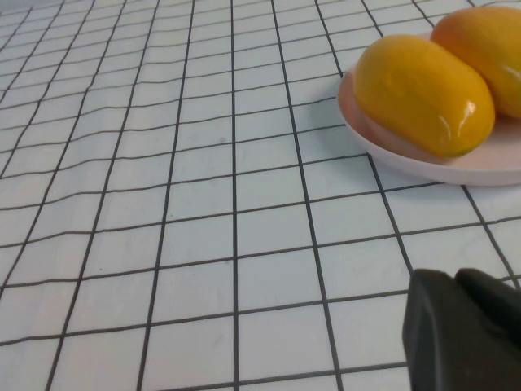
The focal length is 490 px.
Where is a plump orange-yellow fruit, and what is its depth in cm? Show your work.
Pixel: (413, 87)
Edges: (362, 55), (487, 134)
Span in the image = sqrt((487 - 362)^2 + (134 - 55)^2) = 148 px
Real span ≈ 9.9 cm
Distance from the camera = focal length * real span / span in the image = 490 * 9.9 / 148 = 32.8 cm
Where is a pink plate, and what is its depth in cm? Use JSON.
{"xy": [492, 164], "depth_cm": 31.0}
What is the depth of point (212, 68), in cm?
47.0
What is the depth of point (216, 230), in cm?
31.0
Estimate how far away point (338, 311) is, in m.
0.25
